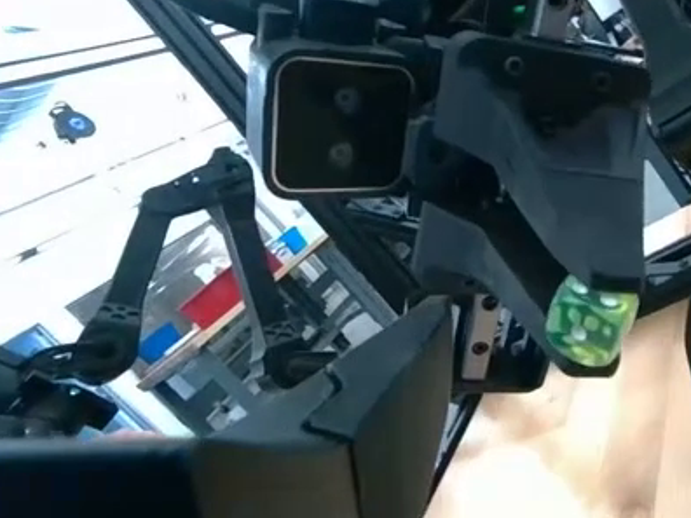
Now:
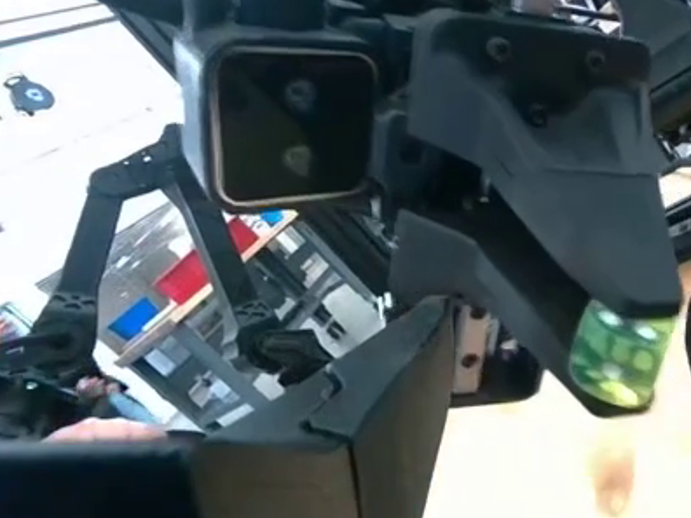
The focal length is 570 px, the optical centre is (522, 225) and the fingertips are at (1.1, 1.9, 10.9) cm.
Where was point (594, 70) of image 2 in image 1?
[599, 89]
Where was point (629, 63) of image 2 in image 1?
[631, 84]
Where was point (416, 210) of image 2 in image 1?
[437, 203]
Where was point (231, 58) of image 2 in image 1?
[291, 65]
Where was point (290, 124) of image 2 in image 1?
[337, 125]
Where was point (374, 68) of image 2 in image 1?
[411, 80]
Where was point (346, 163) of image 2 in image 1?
[382, 160]
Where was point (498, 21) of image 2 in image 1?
[515, 43]
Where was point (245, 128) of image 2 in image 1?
[298, 126]
